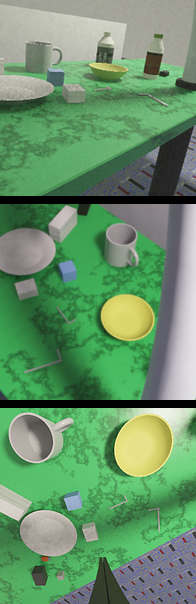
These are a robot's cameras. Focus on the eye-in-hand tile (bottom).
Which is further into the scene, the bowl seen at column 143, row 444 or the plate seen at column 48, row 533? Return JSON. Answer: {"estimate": "plate"}
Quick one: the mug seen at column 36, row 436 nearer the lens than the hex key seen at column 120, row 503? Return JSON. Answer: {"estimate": true}
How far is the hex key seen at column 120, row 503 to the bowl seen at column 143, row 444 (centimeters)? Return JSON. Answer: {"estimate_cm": 15}
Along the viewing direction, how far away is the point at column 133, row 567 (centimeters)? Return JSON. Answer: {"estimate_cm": 136}
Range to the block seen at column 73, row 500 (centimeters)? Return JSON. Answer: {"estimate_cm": 33}
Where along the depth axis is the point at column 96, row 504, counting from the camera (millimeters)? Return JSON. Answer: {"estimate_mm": 377}
